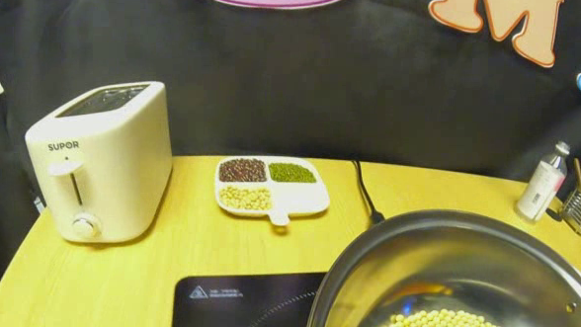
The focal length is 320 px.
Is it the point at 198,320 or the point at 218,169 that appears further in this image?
the point at 218,169

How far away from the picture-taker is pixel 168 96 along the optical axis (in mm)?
489

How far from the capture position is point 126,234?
305 millimetres

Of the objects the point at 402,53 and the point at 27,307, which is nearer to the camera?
the point at 27,307

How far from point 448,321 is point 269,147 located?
438 millimetres

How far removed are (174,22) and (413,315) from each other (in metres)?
0.518

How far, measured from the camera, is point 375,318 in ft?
0.618

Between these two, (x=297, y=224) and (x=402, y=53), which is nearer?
(x=297, y=224)

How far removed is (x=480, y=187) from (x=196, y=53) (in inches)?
23.99

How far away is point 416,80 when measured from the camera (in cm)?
51.8

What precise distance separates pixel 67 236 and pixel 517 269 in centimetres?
45.1

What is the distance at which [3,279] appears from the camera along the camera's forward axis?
0.225 m

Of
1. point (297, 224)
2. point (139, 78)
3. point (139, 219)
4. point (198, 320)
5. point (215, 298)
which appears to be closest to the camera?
point (198, 320)

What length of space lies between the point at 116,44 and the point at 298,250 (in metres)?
0.452

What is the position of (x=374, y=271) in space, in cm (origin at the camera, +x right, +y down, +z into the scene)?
(5.5, 7.5, 18.5)

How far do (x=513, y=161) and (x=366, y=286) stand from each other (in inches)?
26.26

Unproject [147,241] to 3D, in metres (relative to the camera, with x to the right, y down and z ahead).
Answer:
(-0.164, 0.095, 0.324)

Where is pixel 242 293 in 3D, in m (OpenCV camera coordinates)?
(-0.036, 0.111, 0.218)

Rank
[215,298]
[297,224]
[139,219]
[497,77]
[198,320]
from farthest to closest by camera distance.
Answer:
[497,77] > [297,224] > [139,219] > [215,298] > [198,320]

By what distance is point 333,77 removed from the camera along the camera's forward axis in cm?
50.8

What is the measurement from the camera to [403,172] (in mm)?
578

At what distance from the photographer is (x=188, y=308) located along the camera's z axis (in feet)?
0.653

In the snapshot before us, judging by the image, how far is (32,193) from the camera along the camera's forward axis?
19.29 inches
